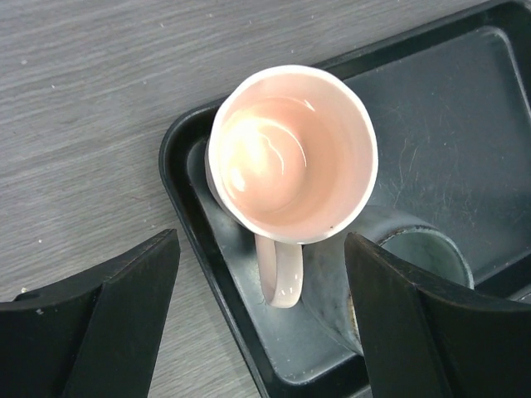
(1) Going by the picture, should the tray near x=443, y=87 be shifted right or left to make it less off-centre?
Solution: left
(2) If this picture were projected onto a translucent screen, which side would the grey cup near x=401, y=232 be on for someone watching from behind it: left or right?
Solution: left
